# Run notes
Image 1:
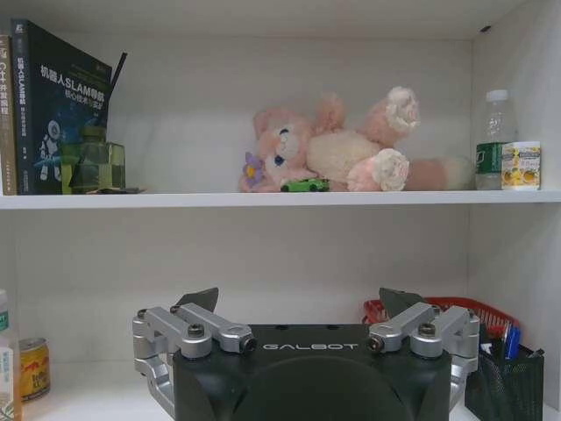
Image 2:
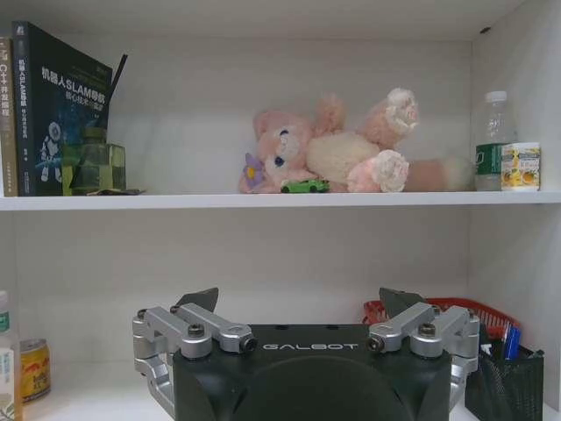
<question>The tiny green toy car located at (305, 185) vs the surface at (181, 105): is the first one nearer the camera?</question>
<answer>Yes.</answer>
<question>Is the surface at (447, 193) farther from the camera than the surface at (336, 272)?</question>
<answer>No.</answer>
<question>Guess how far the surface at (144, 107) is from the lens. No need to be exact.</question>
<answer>27 in.</answer>
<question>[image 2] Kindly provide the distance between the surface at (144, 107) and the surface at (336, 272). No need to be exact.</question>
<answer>21 in.</answer>
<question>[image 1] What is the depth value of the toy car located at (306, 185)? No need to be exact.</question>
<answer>22 in.</answer>
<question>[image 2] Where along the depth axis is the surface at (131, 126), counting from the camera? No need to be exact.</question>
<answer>27 in.</answer>
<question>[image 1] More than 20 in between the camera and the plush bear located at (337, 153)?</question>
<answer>Yes.</answer>
